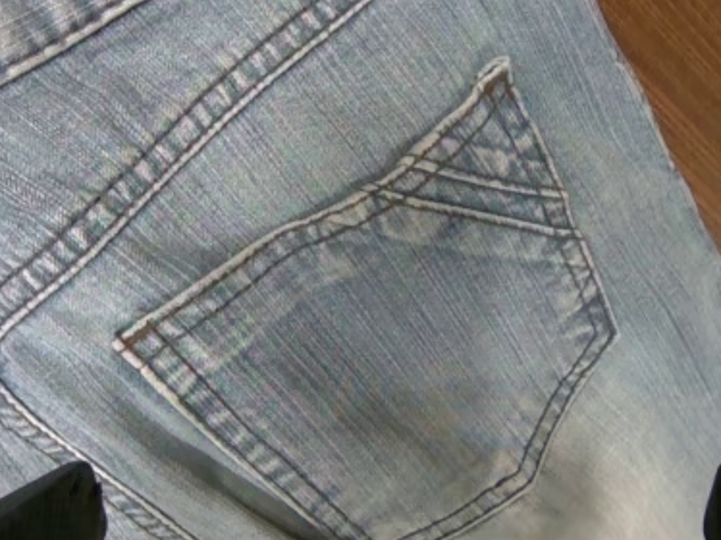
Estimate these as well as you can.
Q1. Which side of the denim at pixel (257, 242), right or left in the image, would need padding to protect it from a sideways knock against the back pocket at pixel (376, 355)?
A1. right

Q2. After a horizontal flip of the image, would the back pocket at pixel (376, 355) sit on the right side of the denim at pixel (257, 242)?
A2. no

